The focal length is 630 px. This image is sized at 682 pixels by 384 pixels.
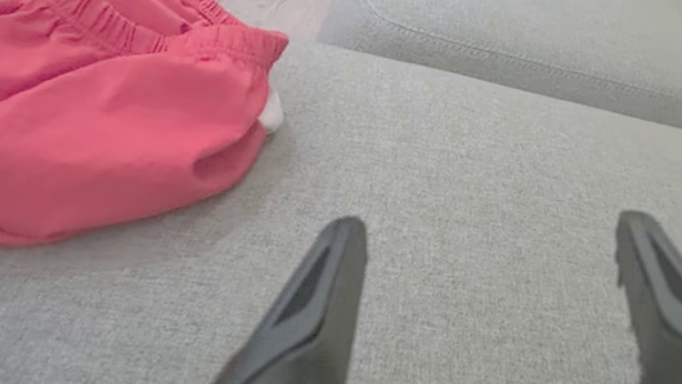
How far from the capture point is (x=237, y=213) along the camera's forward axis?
29.0 centimetres

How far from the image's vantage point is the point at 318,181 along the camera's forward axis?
1.034 ft

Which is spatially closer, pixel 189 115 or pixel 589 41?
pixel 189 115

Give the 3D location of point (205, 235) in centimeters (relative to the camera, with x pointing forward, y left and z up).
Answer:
(27.7, 5.4, -1.8)

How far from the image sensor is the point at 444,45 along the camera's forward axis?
2.040ft

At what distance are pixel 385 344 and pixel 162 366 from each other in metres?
0.076

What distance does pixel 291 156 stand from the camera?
0.328m

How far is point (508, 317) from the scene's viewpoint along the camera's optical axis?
0.847ft

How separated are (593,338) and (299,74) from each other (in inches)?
9.77

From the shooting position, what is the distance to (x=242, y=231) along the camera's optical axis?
0.922 ft

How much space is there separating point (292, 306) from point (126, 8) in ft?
0.825

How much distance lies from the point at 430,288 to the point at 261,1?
50.45 inches

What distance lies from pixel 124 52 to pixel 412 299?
167 mm

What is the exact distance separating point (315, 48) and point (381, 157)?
0.158 meters

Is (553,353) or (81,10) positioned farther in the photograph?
(81,10)

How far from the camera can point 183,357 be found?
0.231 metres

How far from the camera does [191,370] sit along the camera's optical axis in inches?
8.97

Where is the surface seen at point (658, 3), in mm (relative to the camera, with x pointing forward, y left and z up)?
(803, -437, 266)

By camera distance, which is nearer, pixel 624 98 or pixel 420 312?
pixel 420 312

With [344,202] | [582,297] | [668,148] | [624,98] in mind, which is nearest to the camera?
[582,297]

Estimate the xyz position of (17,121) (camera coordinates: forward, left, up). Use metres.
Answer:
(0.255, 0.114, 0.026)

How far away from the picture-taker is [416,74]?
0.463 m

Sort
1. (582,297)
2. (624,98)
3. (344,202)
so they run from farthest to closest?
(624,98) → (344,202) → (582,297)
